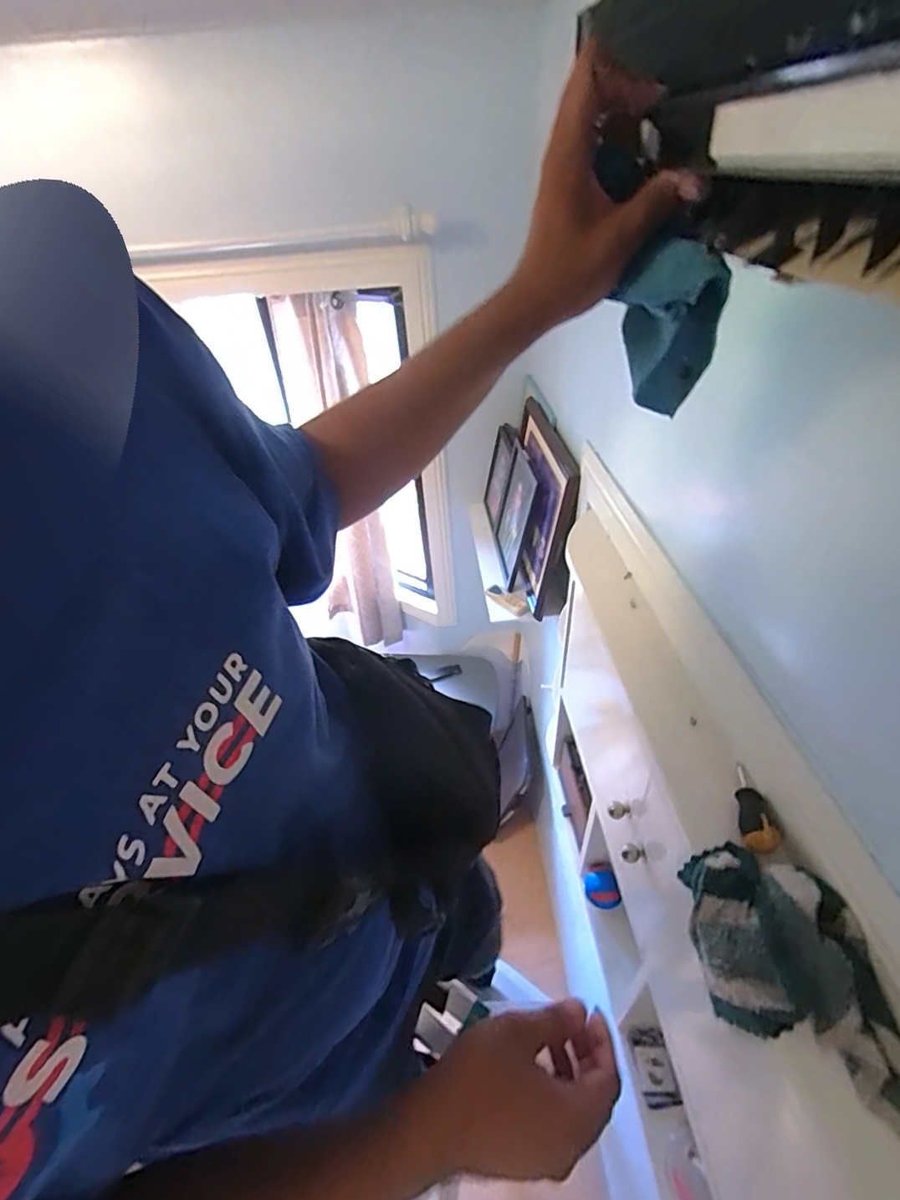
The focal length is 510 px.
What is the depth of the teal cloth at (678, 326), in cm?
37.6
